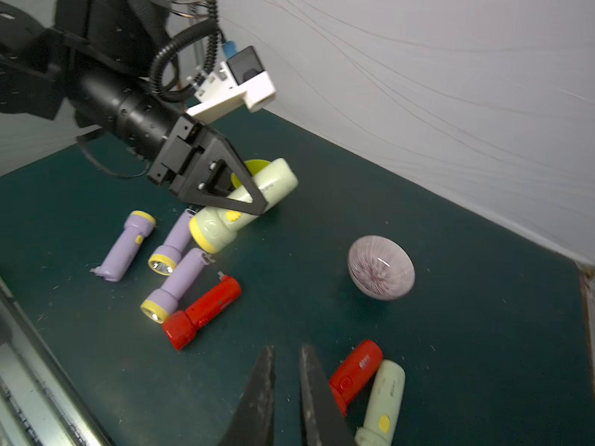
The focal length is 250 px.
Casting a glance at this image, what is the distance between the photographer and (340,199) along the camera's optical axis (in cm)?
61.4

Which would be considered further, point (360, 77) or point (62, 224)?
point (360, 77)

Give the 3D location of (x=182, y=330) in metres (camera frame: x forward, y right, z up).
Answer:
(0.352, -0.166, -0.143)

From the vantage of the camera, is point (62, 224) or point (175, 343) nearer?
point (175, 343)

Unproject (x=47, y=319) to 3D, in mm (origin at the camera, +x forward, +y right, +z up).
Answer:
(364, -385, -138)

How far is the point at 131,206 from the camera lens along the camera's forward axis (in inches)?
20.16

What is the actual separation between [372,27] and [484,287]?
1.847 ft

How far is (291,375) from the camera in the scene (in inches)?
14.69

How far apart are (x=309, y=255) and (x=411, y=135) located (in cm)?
39.6

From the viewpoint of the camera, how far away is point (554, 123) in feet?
1.61

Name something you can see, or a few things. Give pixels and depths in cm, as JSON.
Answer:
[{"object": "red flashlight", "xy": [356, 370], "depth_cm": 35.6}]

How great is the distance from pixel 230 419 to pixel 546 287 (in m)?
0.64

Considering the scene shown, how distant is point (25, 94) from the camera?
0.645 feet

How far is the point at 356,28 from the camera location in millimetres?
574

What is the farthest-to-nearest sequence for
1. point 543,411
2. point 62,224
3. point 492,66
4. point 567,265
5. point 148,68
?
point 567,265 → point 492,66 → point 62,224 → point 543,411 → point 148,68

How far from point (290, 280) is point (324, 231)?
0.441 feet

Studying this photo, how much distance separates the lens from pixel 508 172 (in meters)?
0.57

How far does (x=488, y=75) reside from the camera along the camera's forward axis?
505 mm
